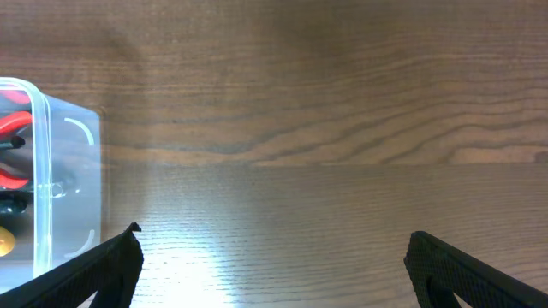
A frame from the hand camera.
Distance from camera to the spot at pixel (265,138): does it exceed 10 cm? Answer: yes
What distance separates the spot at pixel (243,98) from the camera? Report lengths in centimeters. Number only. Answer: 29.8
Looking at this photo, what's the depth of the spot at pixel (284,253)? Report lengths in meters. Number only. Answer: 0.303
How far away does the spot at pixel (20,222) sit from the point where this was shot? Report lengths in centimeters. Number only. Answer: 28.7
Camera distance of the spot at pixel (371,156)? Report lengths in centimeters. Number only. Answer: 30.6
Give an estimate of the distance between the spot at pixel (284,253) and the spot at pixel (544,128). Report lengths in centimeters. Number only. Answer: 32.8
